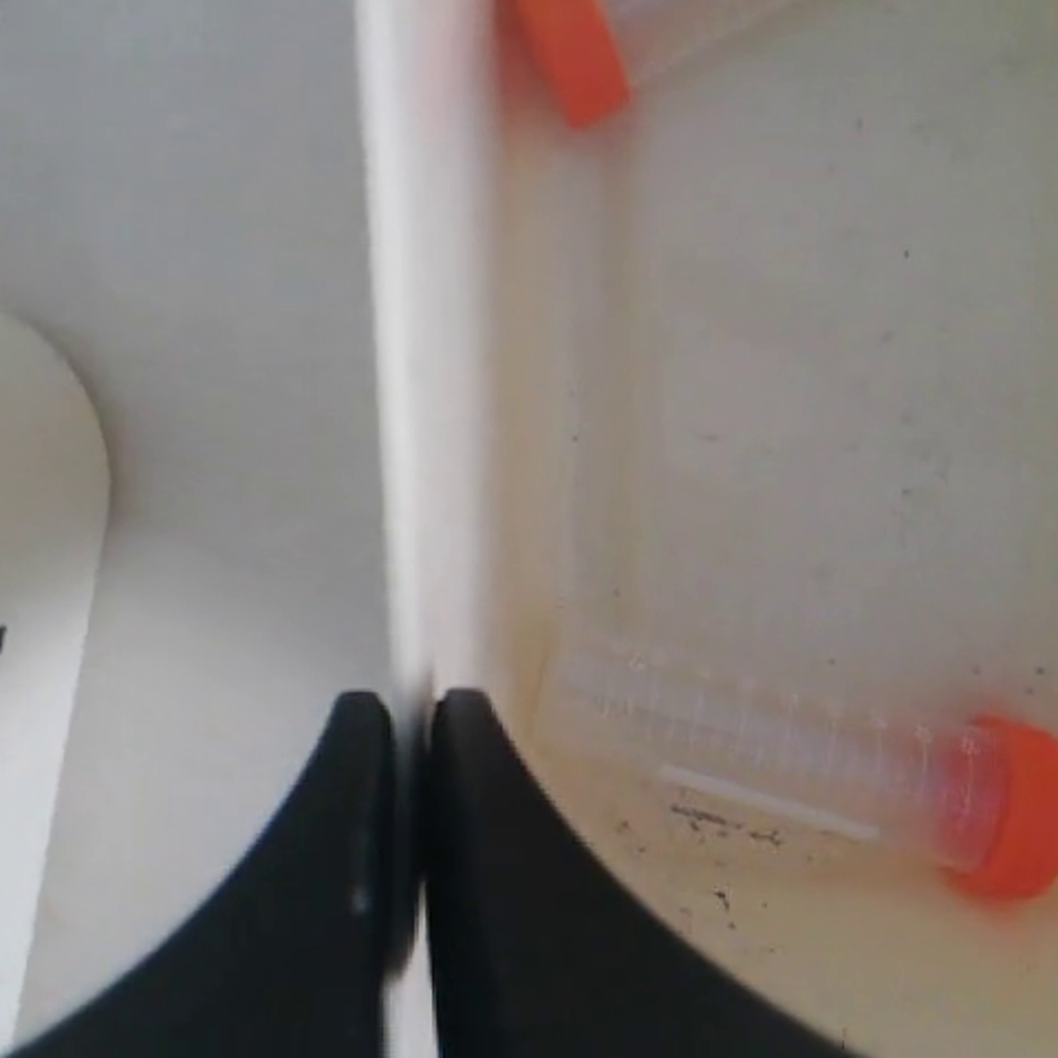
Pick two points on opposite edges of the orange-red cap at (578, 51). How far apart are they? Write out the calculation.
Physical span ≈ 1.7 cm
Endpoints: (538, 67), (614, 37)
Span in the image = sqrt((614 - 538)^2 + (67 - 37)^2) = 82 px
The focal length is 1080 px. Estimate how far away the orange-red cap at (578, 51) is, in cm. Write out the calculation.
Depth = focal length * physical span / span in the image = 1080 * 1.7 / 82 = 22.4 cm
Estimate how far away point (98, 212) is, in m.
0.27
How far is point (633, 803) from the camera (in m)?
0.24
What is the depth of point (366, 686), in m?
0.27
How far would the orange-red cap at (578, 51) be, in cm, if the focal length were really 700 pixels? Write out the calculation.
Depth = focal length * physical span / span in the image = 700 * 1.7 / 82 = 14.5 cm
